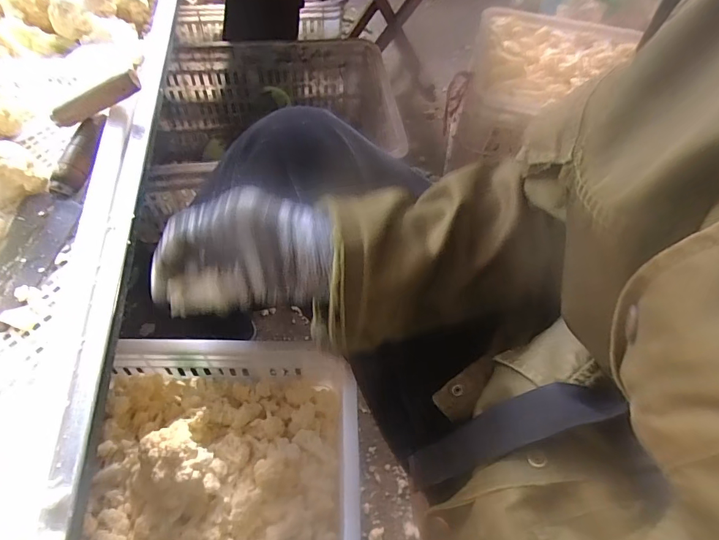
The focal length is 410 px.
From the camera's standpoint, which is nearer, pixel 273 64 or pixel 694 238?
pixel 694 238

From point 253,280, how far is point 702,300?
0.23m

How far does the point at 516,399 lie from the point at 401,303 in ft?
0.33

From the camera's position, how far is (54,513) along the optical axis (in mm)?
239

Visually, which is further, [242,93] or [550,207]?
[242,93]

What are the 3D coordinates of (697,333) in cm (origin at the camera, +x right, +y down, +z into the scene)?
(10.9, 2.1, 13.6)

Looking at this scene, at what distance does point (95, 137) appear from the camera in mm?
438

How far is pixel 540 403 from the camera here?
10.27 inches

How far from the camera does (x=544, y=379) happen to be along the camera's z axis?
27.0cm

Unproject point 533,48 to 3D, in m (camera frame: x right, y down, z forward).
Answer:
(0.406, -0.515, 1.011)

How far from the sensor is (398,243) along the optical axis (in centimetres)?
28.8

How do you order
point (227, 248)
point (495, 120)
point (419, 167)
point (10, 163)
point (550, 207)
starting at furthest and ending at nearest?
point (419, 167) > point (495, 120) > point (10, 163) > point (550, 207) > point (227, 248)

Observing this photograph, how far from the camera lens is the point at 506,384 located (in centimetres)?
28.6

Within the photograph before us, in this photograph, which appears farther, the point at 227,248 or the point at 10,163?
the point at 10,163

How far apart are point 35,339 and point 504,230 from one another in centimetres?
39.5

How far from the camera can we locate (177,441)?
427mm

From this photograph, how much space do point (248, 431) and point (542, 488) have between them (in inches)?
15.37

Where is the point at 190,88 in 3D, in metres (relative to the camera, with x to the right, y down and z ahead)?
(-0.369, -0.391, 0.909)

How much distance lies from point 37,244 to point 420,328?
0.37m

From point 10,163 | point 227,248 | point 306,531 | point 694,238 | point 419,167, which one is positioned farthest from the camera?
point 419,167

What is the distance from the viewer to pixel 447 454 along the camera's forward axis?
31.7cm

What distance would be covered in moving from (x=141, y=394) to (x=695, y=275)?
0.58 meters

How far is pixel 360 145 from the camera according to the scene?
39.8cm
